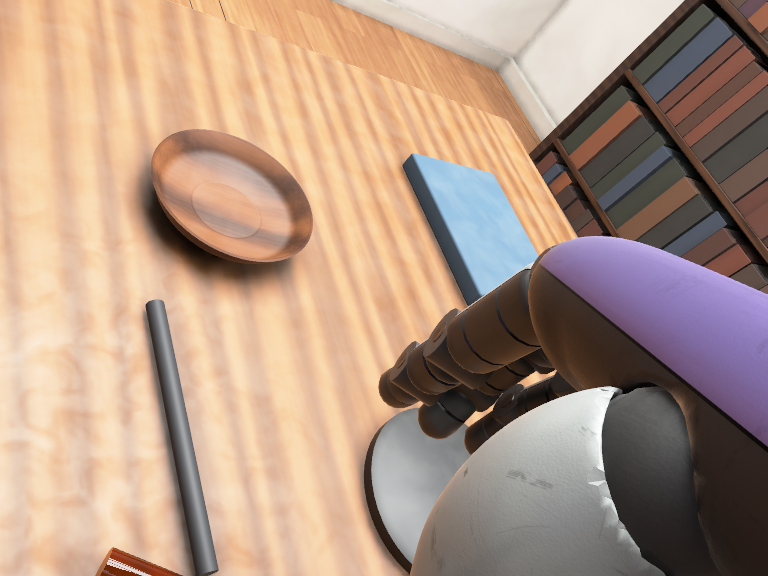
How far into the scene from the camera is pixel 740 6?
2.307 meters

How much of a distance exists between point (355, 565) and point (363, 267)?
349 millimetres

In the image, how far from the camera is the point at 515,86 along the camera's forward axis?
362.8 cm

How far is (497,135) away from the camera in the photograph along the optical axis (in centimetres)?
123.7

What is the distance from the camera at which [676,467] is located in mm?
112

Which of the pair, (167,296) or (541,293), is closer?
(541,293)

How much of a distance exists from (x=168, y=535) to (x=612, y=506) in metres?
0.413

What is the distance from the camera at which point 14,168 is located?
1.812ft

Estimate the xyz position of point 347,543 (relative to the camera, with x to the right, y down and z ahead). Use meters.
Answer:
(-0.031, 0.219, 0.527)

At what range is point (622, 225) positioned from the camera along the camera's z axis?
2611mm

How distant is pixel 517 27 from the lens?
3.518 meters

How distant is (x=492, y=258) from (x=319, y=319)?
32.6cm

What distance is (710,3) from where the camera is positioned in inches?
96.76

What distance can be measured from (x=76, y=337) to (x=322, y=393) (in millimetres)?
226

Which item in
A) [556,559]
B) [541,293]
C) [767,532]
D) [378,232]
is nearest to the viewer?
[767,532]

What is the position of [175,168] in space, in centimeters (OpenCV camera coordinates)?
(-21.9, -12.6, 64.8)

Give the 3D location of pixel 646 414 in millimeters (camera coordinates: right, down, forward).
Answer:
(51, 25, 121)

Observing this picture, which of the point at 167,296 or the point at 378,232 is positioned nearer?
the point at 167,296

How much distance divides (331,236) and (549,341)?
0.588 metres

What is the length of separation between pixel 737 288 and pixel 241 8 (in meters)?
2.605

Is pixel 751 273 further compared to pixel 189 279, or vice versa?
pixel 751 273

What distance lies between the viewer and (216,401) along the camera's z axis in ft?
1.752

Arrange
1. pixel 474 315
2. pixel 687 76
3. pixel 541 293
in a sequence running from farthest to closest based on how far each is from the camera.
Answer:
1. pixel 687 76
2. pixel 474 315
3. pixel 541 293
